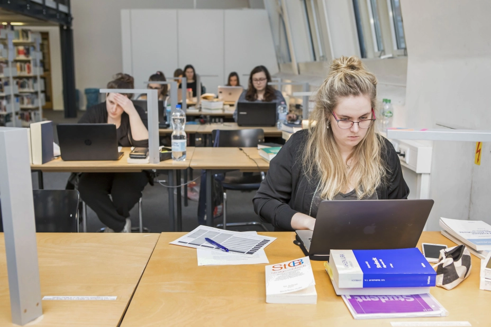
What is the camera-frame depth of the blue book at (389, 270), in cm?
113.7
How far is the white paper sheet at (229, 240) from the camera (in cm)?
156.2
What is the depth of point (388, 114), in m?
3.262
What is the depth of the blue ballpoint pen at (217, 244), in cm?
150.5
